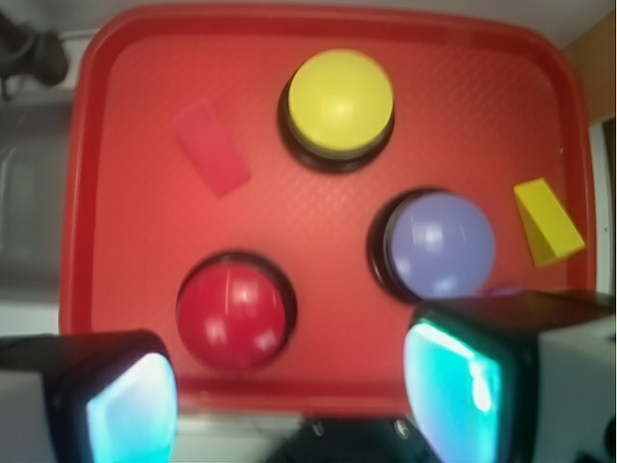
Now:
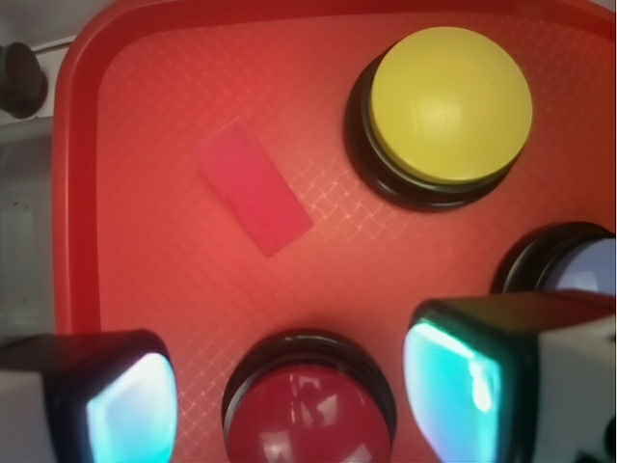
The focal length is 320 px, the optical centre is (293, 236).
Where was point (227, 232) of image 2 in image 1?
[191, 179]
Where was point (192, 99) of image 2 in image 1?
[175, 86]
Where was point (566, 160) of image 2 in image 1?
[433, 147]
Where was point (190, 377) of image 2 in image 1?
[155, 279]
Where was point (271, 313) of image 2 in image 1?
[216, 236]
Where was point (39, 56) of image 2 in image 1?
[65, 42]
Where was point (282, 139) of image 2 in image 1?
[235, 118]
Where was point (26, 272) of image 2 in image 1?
[39, 202]
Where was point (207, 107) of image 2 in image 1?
[186, 92]
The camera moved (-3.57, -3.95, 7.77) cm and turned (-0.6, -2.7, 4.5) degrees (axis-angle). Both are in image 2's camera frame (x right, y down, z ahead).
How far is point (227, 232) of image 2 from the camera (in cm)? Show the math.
Same point in image 1: (191, 179)
Lens distortion: small
Without the rotation = (191, 179) rotated by (0.6, 2.7, -4.5) degrees = (203, 184)
Shift in y = 184 - 232 = -48 px
Pixels from centre = 184 - 236 = -52 px
Depth = (focal length * move down - pixels from centre * move ahead) / shift = (320 * (-3.95) - (-52) * 7.77) / (-48) = (-1264 - (-404.04)) / (-48) = -859.96 / (-48) = 17.9 cm
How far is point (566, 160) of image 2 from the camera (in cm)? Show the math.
Same point in image 1: (433, 147)
Lens distortion: too large to triangulate
Estimated depth ≈ 16.4 cm
